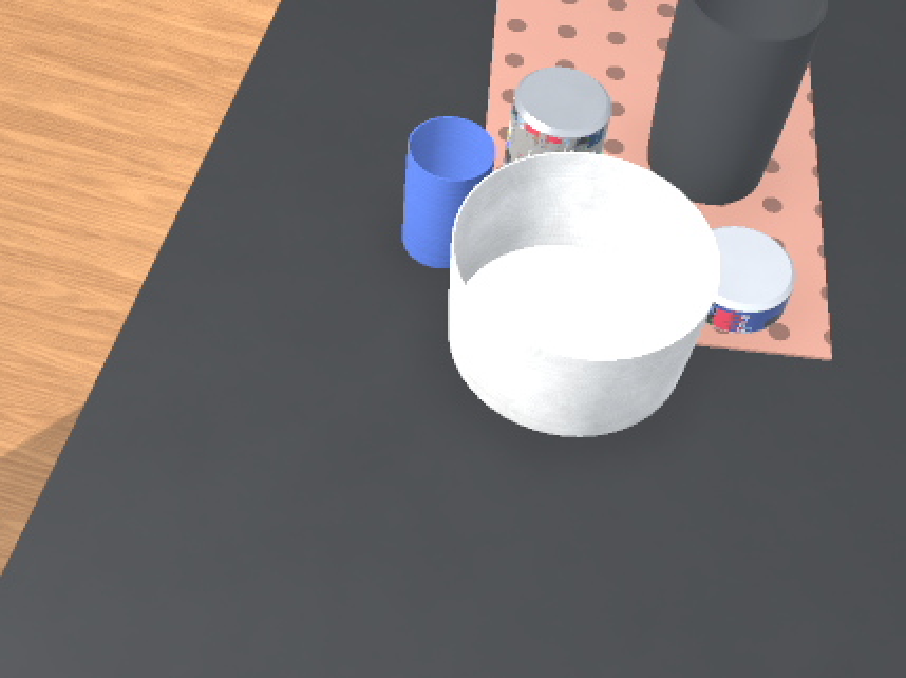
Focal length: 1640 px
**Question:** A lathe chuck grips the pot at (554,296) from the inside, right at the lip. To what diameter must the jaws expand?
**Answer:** About 0.188 metres.

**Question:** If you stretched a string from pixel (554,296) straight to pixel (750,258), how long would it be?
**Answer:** About 0.154 metres.

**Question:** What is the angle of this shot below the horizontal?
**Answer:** About 52°.

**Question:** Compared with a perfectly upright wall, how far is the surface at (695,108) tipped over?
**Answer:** About 2°.

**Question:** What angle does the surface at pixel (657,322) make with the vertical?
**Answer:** About 90°.

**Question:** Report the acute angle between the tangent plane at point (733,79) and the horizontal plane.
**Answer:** About 89°.

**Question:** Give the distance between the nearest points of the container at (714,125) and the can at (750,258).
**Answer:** About 0.047 metres.

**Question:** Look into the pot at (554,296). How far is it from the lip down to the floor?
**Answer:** About 0.097 metres.

